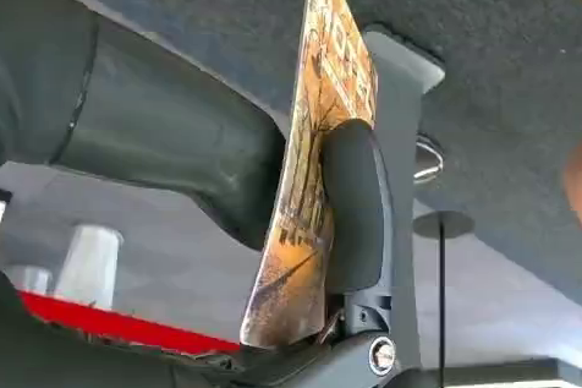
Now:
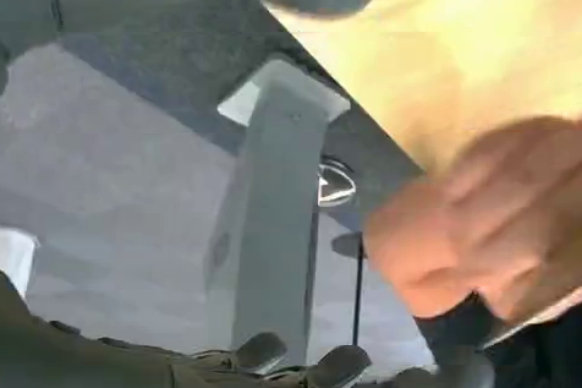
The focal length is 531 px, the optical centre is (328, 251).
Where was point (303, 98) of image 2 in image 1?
[398, 69]
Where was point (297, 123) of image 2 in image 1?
[394, 96]
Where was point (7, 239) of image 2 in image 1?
[95, 236]
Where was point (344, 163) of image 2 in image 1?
[431, 138]
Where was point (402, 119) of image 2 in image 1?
out of view
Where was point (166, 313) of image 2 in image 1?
[240, 305]
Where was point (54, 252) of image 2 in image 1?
[138, 248]
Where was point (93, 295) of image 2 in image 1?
[170, 289]
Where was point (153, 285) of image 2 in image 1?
[228, 276]
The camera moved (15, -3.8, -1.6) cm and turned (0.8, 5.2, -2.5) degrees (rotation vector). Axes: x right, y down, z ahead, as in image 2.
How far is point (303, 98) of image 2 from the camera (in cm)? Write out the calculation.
Same point in image 1: (398, 69)
Lens distortion: small
With the camera's turn undone = (398, 69) rotated by (-0.8, -5.2, 2.5) degrees = (357, 81)
Shift in x = 357 − 303 = 54 px
Pixels from centre = 357 − 328 = 29 px
Depth = (focal length × move right − pixels from centre × move ahead) ÷ shift = (531 × 15 − 29 × (-1.6)) ÷ 54 = (7965 − (-46.4)) ÷ 54 = 8011.4 ÷ 54 = 148.4 cm
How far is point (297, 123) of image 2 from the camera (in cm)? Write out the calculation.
Same point in image 1: (394, 96)
Lens distortion: small
With the camera's turn undone = (394, 96) rotated by (-0.8, -5.2, 2.5) degrees = (352, 107)
Shift in x = 352 − 297 = 55 px
Pixels from centre = 352 − 328 = 24 px
Depth = (focal length × move right − pixels from centre × move ahead) ÷ shift = (531 × 15 − 24 × (-1.6)) ÷ 55 = (7965 − (-38.4)) ÷ 55 = 8003.4 ÷ 55 = 145.5 cm
